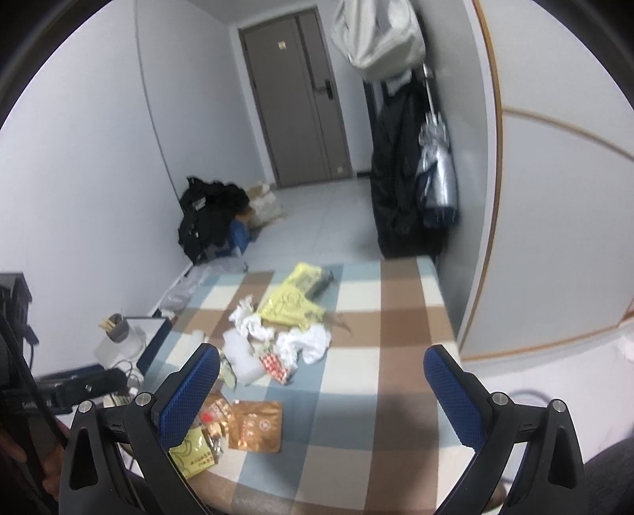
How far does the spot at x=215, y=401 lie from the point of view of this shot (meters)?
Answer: 0.25
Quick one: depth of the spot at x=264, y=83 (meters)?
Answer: 1.86
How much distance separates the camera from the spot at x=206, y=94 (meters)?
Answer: 1.34
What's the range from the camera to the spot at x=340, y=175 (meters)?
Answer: 2.42
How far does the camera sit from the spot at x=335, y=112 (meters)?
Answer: 2.00
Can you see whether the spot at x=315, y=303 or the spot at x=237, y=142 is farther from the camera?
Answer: spot at x=237, y=142
